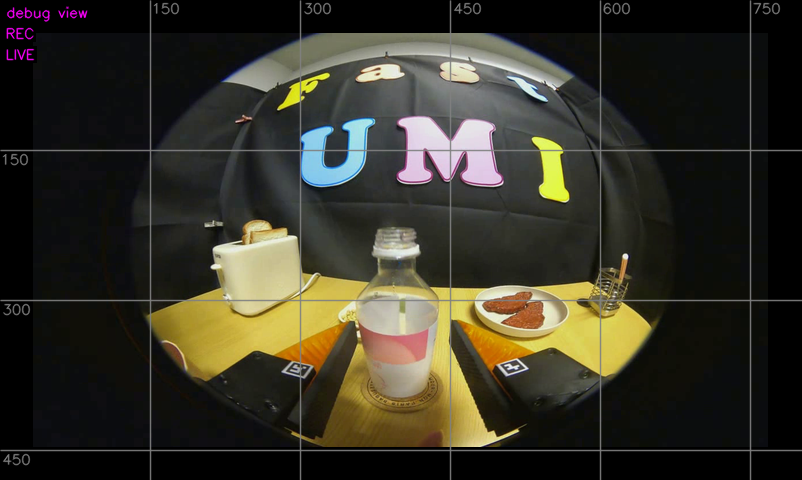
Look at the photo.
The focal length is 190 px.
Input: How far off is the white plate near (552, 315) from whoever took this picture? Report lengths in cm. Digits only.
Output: 26.2
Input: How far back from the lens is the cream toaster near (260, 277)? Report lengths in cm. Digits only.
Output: 29.5
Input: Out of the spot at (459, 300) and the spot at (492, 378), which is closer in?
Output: spot at (492, 378)
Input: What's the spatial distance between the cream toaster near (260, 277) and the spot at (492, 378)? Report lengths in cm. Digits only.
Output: 41.3
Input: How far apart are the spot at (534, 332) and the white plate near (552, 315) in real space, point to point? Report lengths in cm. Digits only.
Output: 10.8
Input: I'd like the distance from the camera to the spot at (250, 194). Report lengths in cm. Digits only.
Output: 64.9
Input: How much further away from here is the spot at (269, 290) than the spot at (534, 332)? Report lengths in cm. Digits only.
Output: 10.9
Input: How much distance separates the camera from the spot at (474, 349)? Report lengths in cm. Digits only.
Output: 9.5
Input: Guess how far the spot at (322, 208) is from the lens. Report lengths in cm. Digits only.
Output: 60.7
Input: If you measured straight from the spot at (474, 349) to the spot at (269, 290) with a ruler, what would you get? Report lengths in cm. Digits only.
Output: 40.4
